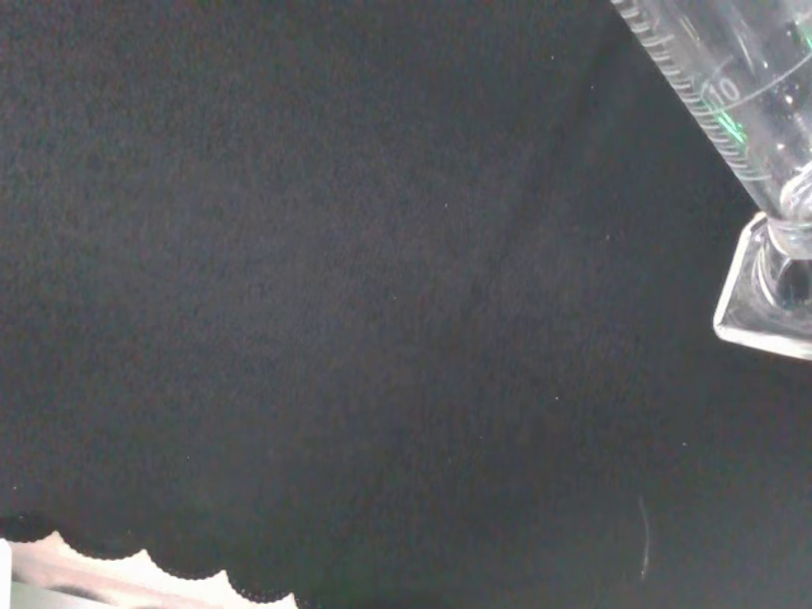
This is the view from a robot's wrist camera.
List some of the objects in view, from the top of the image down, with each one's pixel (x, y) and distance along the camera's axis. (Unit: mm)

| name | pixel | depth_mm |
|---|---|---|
| white scalloped-edge object | [5, 552] | 326 |
| white scalloped-edge object | [136, 581] | 347 |

